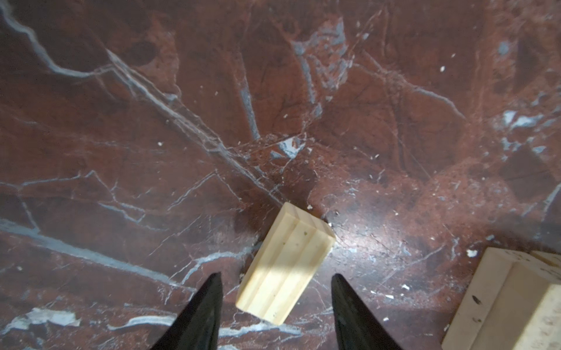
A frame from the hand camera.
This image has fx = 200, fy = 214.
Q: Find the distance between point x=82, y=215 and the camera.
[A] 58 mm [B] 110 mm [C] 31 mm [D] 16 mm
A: B
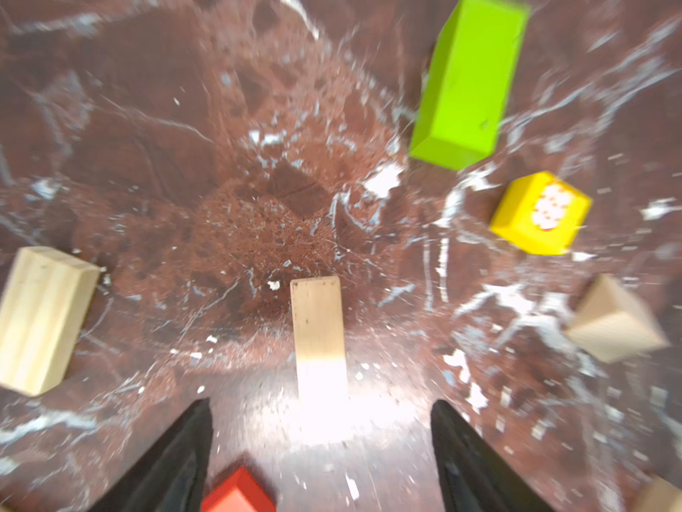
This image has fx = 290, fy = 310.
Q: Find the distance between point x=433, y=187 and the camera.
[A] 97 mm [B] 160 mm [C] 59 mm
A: B
